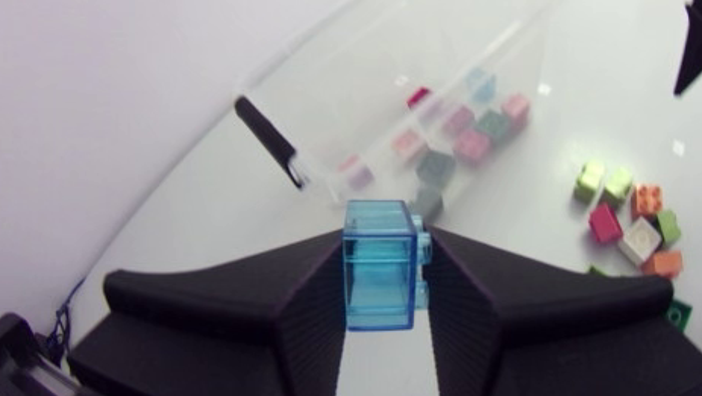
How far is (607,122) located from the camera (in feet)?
1.097

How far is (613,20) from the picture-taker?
0.395 metres

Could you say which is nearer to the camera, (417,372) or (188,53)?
(417,372)

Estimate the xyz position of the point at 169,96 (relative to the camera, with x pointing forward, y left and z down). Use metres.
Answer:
(0.548, 0.338, -0.171)

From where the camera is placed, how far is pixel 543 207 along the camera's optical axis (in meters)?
0.327

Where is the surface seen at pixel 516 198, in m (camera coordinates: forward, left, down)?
(0.342, -0.178, 0.004)

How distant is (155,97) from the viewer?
535mm

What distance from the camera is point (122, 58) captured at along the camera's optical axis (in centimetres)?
46.5

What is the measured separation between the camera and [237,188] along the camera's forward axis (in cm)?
52.6

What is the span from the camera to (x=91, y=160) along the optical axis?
19.74 inches

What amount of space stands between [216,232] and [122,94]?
0.302 meters

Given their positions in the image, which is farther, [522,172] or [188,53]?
[188,53]

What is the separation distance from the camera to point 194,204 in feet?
1.794

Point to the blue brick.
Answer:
(381, 264)

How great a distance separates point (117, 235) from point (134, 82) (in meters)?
0.265

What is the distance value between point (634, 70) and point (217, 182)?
26.83 inches

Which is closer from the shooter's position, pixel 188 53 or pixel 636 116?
pixel 636 116

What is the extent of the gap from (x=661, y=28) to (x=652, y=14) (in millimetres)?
43
